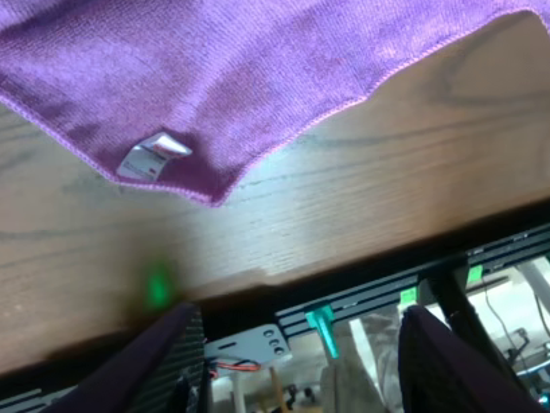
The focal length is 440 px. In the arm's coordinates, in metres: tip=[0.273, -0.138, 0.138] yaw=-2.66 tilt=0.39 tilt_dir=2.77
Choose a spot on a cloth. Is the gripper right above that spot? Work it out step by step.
Cloth: pixel (207, 35)
Where the gripper would land: (213, 42)
Gap right in the picture: about -0.002 m
Gap up in the picture: about 0.005 m
Picture right, in the arm's axes = (cos(yaw), sin(yaw)) = (cos(-2.66), sin(-2.66)) = (-0.886, -0.463)
Picture up, in the arm's axes = (-sin(yaw), cos(yaw)) = (0.463, -0.886)
Move = gap right * picture right + gap up * picture up = -0.002 * (-0.886, -0.463) + 0.005 * (0.463, -0.886) = (0.004, -0.004) m
Target = tip + move = (0.273, -0.138) + (0.004, -0.004) = (0.277, -0.142) m
Distance to move = sqrt(0.004^2 + (-0.004)^2) = 0.006 m
Lined up (within 0.02 m)? 0.006 < 0.02, so yes
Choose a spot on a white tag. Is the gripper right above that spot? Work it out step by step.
White tag: pixel (156, 149)
Where the gripper would land: (213, 42)
Gap right in the picture: about -0.036 m
Gap up in the picture: about -0.059 m
Picture right, in the arm's axes = (cos(yaw), sin(yaw)) = (cos(-2.66), sin(-2.66)) = (-0.886, -0.463)
Picture up, in the arm's axes = (-sin(yaw), cos(yaw)) = (0.463, -0.886)
Move = gap right * picture right + gap up * picture up = -0.036 * (-0.886, -0.463) + (-0.059) * (0.463, -0.886) = (0.005, 0.069) m
Target = tip + move = (0.273, -0.138) + (0.005, 0.069) = (0.278, -0.069) m
Distance to move = sqrt(0.005^2 + 0.069^2) = 0.069 m
Lined up (within 0.02 m)? 0.069 >= 0.02, so no
